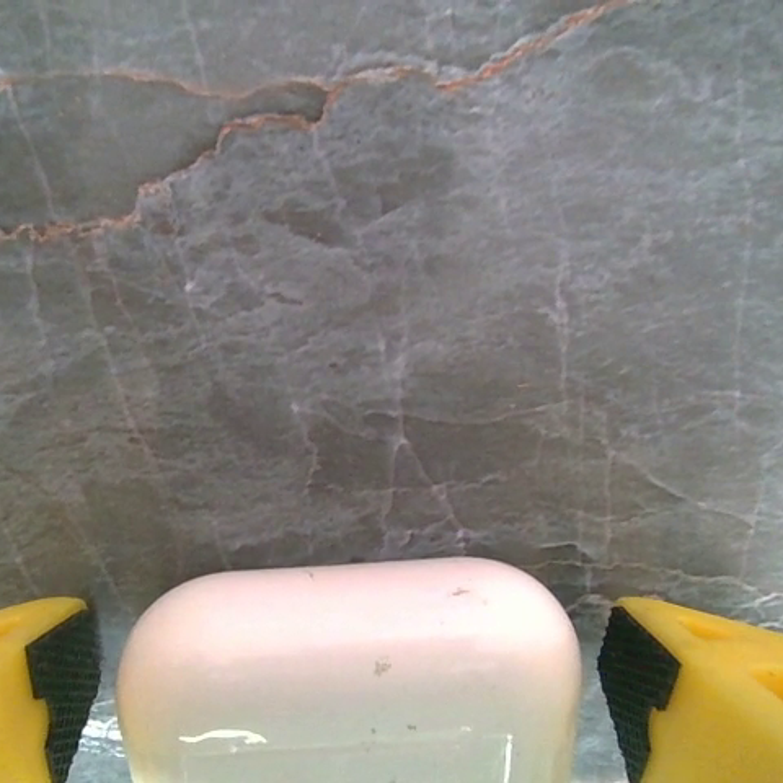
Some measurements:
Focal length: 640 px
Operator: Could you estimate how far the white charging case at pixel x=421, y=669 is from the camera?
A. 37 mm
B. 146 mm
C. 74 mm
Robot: C.
